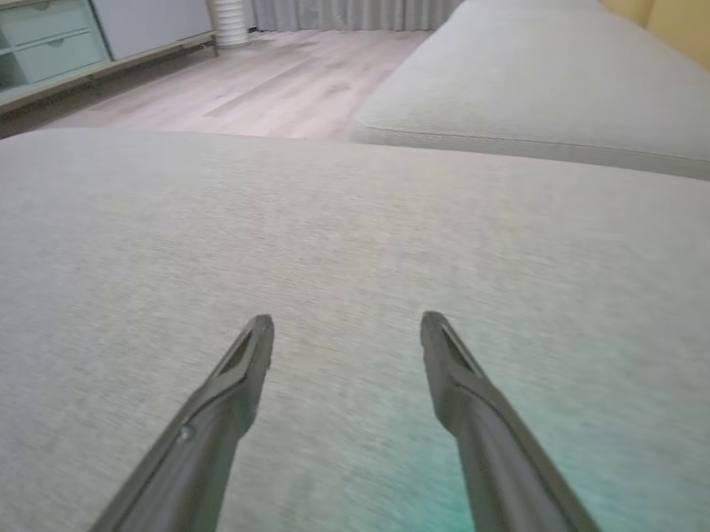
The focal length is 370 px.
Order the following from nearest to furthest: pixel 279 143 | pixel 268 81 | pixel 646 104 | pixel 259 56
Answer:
1. pixel 279 143
2. pixel 646 104
3. pixel 268 81
4. pixel 259 56

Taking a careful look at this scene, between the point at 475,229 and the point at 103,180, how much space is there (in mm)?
275

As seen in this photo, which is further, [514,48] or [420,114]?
[514,48]

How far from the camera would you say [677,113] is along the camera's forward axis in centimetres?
42.6

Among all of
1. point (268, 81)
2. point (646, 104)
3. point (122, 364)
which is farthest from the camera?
point (268, 81)

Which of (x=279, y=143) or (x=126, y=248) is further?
(x=279, y=143)

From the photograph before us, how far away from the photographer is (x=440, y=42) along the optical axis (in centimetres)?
79.2

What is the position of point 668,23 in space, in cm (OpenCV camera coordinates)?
(79.3, -61.5, 94.9)

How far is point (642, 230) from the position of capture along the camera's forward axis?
0.20 metres

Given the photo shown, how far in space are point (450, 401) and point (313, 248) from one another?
126 mm

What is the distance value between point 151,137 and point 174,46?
2490 mm

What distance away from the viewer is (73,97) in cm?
201.4

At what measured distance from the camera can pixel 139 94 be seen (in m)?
1.98

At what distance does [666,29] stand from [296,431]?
4.397 feet

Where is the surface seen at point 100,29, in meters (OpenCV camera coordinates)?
(-1.281, -1.195, 1.829)

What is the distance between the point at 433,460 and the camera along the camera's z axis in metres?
0.11

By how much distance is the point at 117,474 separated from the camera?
0.11 metres

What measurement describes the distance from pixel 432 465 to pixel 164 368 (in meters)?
0.10

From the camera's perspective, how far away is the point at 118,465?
4.37 inches

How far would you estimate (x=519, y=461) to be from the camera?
6.0cm

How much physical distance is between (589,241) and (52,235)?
1.017 ft

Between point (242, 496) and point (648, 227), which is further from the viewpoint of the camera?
point (648, 227)

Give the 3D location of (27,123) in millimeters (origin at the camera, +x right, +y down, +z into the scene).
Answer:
(-1547, -681, 1671)
